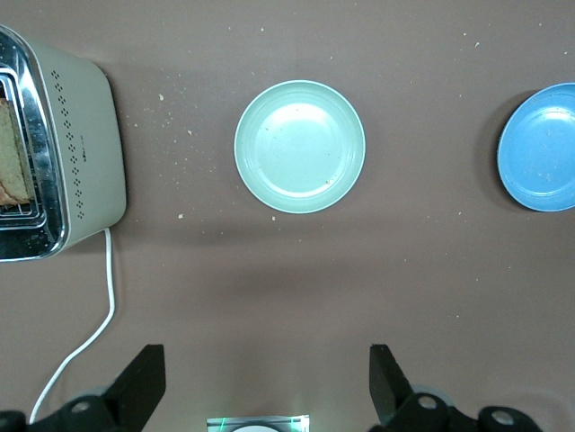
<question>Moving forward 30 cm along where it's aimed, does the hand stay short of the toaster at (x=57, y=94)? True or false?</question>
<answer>False.</answer>
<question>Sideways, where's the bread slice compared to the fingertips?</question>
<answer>Left: 27.8 cm.</answer>
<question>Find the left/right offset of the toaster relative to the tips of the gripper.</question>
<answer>Left: 24.6 cm.</answer>
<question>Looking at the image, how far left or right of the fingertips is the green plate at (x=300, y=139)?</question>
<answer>Right: 2.5 cm.</answer>
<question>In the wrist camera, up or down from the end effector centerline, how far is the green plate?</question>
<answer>Up: 15.4 cm.</answer>
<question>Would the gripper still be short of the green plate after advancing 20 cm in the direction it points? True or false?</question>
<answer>True.</answer>
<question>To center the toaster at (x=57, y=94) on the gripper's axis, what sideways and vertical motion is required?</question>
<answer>Left: 24.6 cm and up: 18.0 cm.</answer>
